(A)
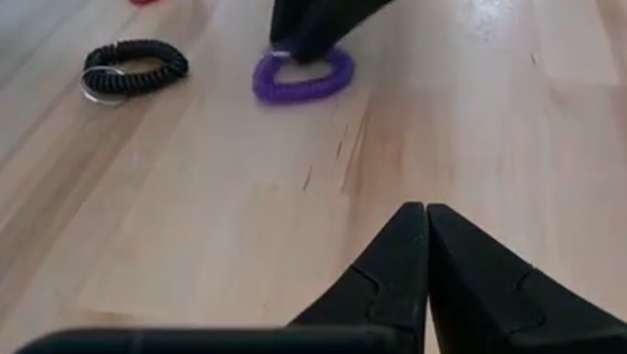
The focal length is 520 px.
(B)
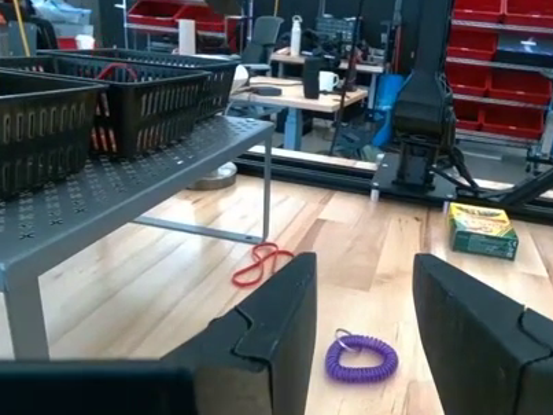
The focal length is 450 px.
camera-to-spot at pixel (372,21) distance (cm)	385.1
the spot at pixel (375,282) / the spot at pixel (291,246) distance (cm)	11.0
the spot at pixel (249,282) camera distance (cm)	43.0
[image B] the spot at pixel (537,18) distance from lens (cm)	343.4
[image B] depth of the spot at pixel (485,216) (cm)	54.1
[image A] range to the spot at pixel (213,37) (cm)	31.8
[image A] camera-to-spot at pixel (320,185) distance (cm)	23.2
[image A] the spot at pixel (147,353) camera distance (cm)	3.7
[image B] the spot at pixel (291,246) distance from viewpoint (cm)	50.5
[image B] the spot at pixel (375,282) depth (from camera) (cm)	43.7
